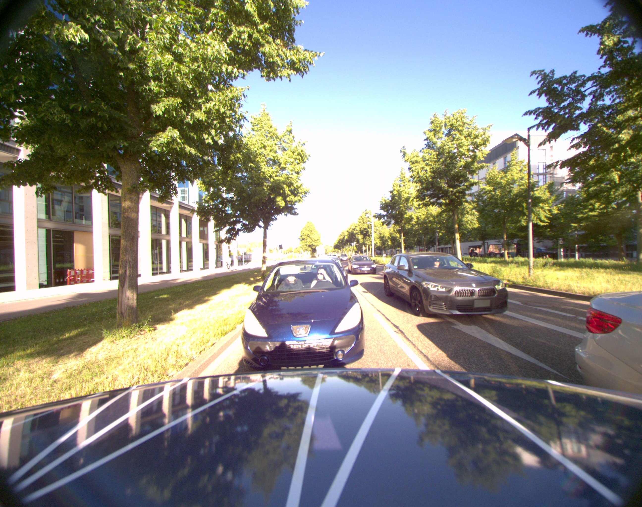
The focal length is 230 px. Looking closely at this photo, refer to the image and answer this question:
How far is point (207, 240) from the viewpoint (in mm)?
31920

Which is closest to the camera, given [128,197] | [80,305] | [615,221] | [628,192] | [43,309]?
[128,197]

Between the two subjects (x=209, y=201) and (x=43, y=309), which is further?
(x=209, y=201)

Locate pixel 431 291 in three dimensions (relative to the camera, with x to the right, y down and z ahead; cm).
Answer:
(232, 75, 478)

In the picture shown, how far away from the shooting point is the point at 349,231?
178ft

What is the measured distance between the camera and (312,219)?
64842 millimetres

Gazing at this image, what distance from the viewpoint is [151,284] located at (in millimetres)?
14323

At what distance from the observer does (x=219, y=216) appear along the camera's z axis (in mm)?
13641

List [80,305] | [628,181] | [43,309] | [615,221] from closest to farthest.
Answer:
[43,309] < [80,305] < [628,181] < [615,221]

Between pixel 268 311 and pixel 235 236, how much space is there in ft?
39.4

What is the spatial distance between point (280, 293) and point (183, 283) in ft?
43.1

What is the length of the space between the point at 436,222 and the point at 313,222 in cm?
2726

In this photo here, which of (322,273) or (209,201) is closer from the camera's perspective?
(322,273)

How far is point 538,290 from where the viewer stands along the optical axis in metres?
7.96

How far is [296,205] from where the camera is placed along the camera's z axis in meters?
13.4

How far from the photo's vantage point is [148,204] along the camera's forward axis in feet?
61.6

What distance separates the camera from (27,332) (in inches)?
206

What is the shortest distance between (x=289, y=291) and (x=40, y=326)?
680cm

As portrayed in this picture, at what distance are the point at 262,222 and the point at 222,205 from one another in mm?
3075

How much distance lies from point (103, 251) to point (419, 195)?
70.3 ft

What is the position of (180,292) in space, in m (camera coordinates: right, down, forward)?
(-6.45, 1.67, 10.24)

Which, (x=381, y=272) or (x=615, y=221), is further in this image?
(x=615, y=221)

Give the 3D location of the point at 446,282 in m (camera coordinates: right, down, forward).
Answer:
(2.72, 0.57, 4.92)
